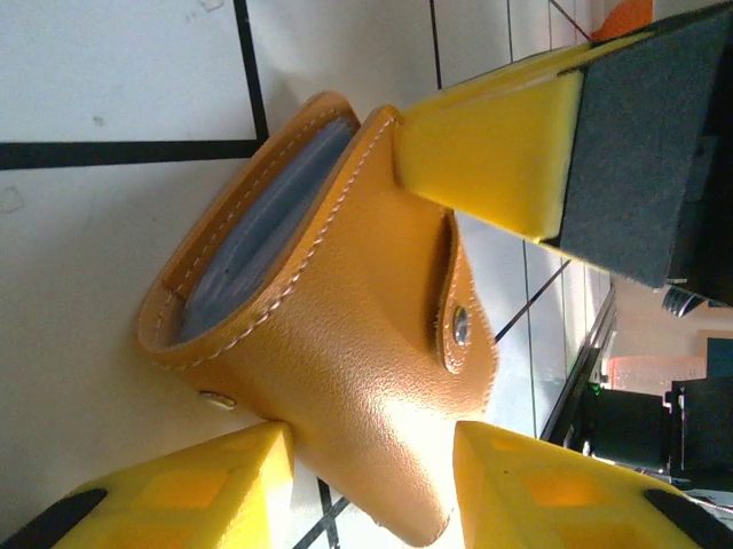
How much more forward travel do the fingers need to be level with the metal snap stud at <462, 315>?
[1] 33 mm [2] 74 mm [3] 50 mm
[1]
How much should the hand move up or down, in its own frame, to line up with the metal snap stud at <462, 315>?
11 mm up
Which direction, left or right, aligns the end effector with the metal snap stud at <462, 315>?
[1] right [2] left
[1]
